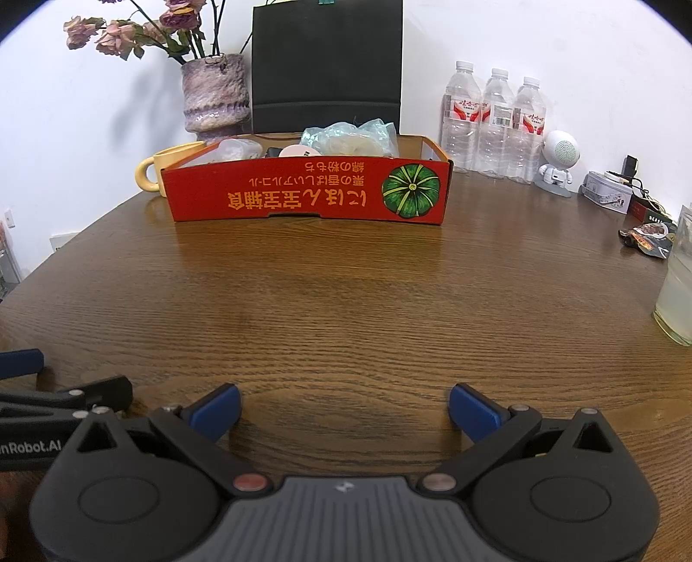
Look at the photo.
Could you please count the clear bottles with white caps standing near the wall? There are three clear bottles with white caps.
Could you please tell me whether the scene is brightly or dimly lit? The scene is brightly lit.
Which of the point at column 576, row 243 or the point at column 380, row 46 is the shorter distance from the camera? Answer in a sentence. The point at column 576, row 243 is closer to the camera.
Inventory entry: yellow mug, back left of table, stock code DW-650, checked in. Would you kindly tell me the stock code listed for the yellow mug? It is DW-650.
What's the front-to-back distance from the spot at column 606, row 199 to the point at column 170, row 132, relative to the camera? Tell me briefly. Roughly 11.4 centimeters farther from the camera.
the point at column 213, row 381 vs the point at column 152, row 85, which is further away
Answer in a sentence. The point at column 152, row 85 is the farther one.
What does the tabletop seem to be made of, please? The tabletop seems to be made of wood, with a visible brown grain.
